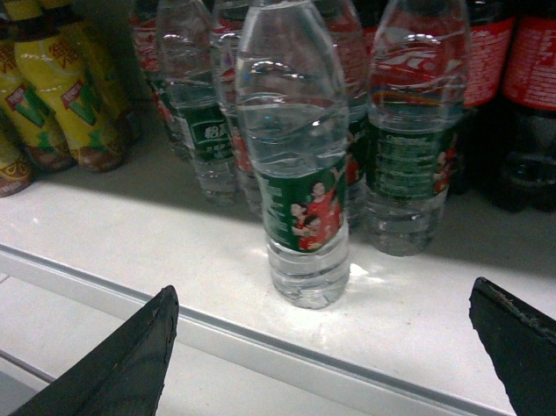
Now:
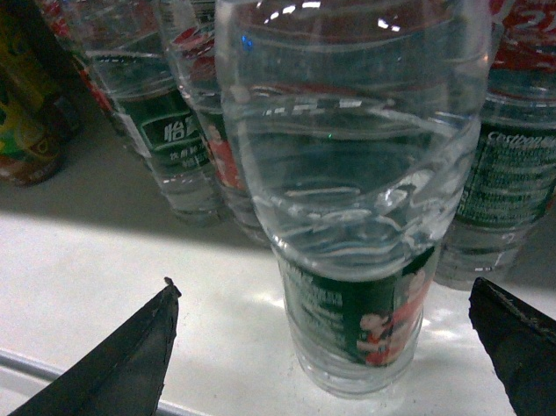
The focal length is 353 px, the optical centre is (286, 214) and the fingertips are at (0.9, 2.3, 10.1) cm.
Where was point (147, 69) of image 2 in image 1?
[201, 91]
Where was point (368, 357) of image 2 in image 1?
[300, 242]
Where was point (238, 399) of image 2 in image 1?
[230, 306]
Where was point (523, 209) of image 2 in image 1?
[416, 187]
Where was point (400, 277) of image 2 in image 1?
[312, 181]
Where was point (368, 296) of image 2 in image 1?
[293, 190]
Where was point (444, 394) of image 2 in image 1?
[367, 312]
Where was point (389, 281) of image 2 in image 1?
[303, 180]
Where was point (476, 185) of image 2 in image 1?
[386, 170]
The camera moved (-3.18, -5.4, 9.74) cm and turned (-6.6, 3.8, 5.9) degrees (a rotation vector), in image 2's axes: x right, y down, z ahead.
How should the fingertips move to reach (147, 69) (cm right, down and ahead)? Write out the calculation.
Same point in image 1: (201, 91)
Lens distortion: small
With the camera's turn undone = (201, 91) rotated by (6.6, -3.8, -5.9) degrees = (156, 52)
Shift in y = 52 − 69 = -17 px
Pixels from centre = 52 − 214 = -162 px
Depth = (focal length × move down − pixels from centre × move ahead) ÷ shift = (353 × (-5.4) − (-162) × 9.74) ÷ (-17) = (-1906.2 − (-1577.88)) ÷ (-17) = -328.32 ÷ (-17) = 19.3 cm
Right of the camera = (x − centre x) × depth ÷ focal length = (147 − 286) × 19.3 ÷ 353 = -7.6 cm
Down from the camera = (y − centre y) × depth ÷ focal length = (69 − 214) × 19.3 ÷ 353 = -7.9 cm
Offset = (right, down, depth) − fingertips = (-7.6, -7.9, 19.3) − (0.9, 2.3, 10.1) = (-8.5, -10.2, 9.2) cm
Between the fingers? no
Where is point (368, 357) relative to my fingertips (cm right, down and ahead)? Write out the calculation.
Same point in image 1: (300, 242)
Lens distortion: small
With the camera's turn undone = (300, 242) rotated by (6.6, -3.8, -5.9) degrees = (277, 201)
Shift in y = 201 − 357 = -156 px
Pixels from centre = 201 − 214 = -13 px
Depth = (focal length × move down − pixels from centre × move ahead) ÷ shift = (353 × (-5.4) − (-13) × 9.74) ÷ (-156) = (-1906.2 − (-126.62)) ÷ (-156) = -1779.58 ÷ (-156) = 11.4 cm
Right of the camera = (x − centre x) × depth ÷ focal length = (368 − 286) × 11.4 ÷ 353 = 2.6 cm
Down from the camera = (y − centre y) × depth ÷ focal length = (357 − 214) × 11.4 ÷ 353 = 4.6 cm
Offset = (right, down, depth) − fingertips = (2.6, 4.6, 11.4) − (0.9, 2.3, 10.1) = (1.7, 2.3, 1.3) cm
Between the fingers? no
